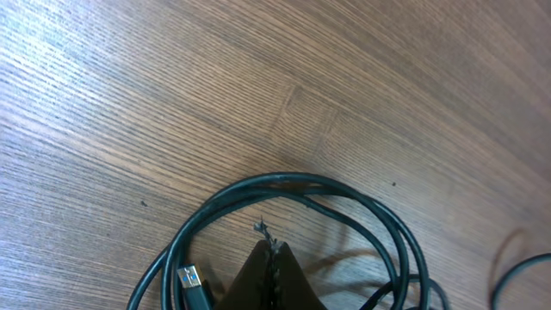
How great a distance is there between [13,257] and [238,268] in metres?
0.123

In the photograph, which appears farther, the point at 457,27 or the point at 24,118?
the point at 457,27

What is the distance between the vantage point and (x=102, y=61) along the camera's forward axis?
0.504ft

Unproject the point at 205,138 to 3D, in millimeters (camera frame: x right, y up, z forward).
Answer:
(-44, 11, 174)

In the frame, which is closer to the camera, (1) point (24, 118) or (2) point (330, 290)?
(1) point (24, 118)

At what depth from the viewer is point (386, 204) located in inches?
8.72

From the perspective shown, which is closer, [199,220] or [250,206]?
[199,220]

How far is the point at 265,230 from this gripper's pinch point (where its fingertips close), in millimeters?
96

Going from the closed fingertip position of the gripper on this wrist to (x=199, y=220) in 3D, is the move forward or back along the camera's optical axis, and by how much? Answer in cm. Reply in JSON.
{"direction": "forward", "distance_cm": 7.1}

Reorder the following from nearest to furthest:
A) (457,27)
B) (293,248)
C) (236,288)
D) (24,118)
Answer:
(236,288)
(24,118)
(293,248)
(457,27)

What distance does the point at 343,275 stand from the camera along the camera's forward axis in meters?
0.213

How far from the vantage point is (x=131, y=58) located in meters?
0.158

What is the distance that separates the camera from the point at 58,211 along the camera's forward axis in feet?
0.498

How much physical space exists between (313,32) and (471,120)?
16.4 cm

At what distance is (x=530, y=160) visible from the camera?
273 mm

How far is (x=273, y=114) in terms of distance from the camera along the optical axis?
0.187 meters

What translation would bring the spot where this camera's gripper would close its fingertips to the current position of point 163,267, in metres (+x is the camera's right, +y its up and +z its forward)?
(-0.063, -0.029, 0.061)

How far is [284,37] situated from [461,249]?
0.787 ft

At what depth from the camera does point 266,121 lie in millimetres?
186

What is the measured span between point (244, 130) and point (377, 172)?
0.357 ft

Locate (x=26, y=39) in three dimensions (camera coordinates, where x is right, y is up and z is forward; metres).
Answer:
(-0.129, 0.060, 0.142)

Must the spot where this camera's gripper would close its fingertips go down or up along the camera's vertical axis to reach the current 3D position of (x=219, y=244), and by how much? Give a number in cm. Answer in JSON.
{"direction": "down", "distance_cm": 2.4}

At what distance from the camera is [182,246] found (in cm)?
16.4

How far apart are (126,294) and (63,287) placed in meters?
0.033

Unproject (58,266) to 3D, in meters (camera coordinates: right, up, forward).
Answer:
(-0.121, -0.062, 0.154)

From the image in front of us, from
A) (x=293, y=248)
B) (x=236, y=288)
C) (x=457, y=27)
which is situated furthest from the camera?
(x=457, y=27)

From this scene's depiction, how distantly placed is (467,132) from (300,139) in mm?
160
